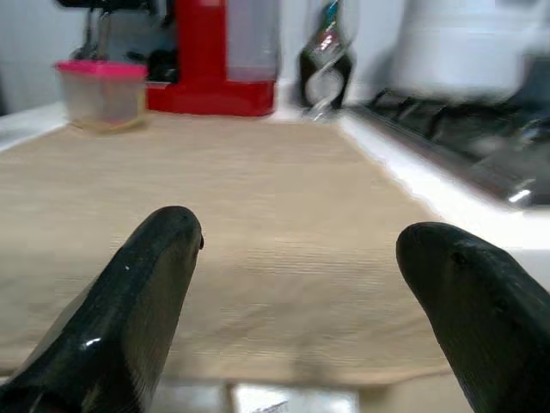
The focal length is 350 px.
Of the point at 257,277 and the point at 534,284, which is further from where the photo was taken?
the point at 257,277

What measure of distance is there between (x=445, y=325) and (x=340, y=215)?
0.134 metres

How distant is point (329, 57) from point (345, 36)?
0.063m

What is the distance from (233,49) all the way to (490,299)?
0.460 m

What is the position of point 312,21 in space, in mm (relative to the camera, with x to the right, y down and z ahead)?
(66, -344, 655)

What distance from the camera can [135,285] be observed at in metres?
0.062

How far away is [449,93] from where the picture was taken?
49.5 cm

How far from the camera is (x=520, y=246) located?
8.03 inches

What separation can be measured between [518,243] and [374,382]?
119mm

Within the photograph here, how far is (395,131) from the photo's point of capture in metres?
0.453

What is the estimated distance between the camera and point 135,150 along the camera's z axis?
1.029 feet

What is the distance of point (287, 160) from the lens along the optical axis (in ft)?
1.046

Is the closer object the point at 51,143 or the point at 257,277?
the point at 257,277

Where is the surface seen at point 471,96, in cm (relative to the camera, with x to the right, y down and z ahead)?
(27.2, -14.8, 48.5)

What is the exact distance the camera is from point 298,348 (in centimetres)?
17.2

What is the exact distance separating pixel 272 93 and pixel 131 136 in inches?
9.86

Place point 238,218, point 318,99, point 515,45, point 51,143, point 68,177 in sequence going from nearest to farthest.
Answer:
point 238,218 < point 68,177 < point 51,143 < point 515,45 < point 318,99

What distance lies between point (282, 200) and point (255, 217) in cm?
3.1

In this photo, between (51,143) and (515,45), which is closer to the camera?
(51,143)

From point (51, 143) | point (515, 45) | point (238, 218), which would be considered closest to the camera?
point (238, 218)

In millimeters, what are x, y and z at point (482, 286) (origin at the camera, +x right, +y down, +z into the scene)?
(40, 16, 67)

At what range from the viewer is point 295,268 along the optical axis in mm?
169

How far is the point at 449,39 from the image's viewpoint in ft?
1.545
